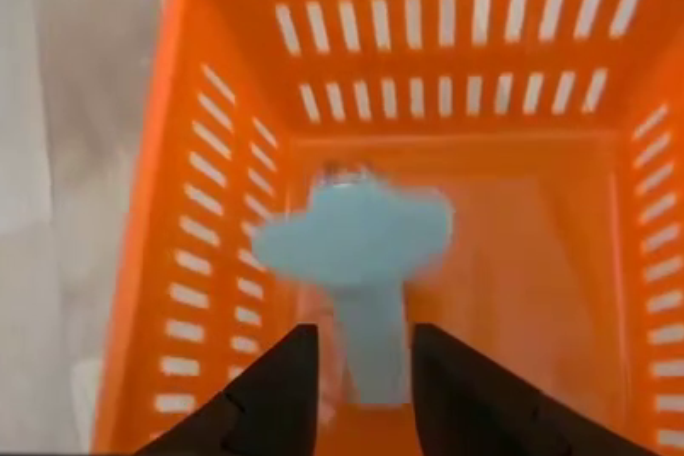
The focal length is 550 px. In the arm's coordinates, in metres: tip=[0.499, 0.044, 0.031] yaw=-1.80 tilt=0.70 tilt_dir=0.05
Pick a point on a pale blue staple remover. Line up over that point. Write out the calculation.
Pale blue staple remover: at (361, 261)
Spot straight below the gripper: (364, 351)
Error right in the image ~ 0.003 m
Error up in the image ~ 0.013 m
Image right, in the arm's axes = (cos(yaw), sin(yaw)) = (cos(-1.80), sin(-1.80)) = (-0.227, -0.974)
Image up, in the arm's axes = (-sin(yaw), cos(yaw)) = (0.974, -0.227)
Move = error right * image right + error up * image up = 0.003 * (-0.227, -0.974) + 0.013 * (0.974, -0.227) = (0.012, -0.006) m
Target = tip + move = (0.499, 0.044) + (0.012, -0.006) = (0.511, 0.038) m
Distance to move = sqrt(0.012**2 + (-0.006)**2) = 0.013 m
Lined up before moving (within 0.02 m)? 0.013 < 0.02, so yes
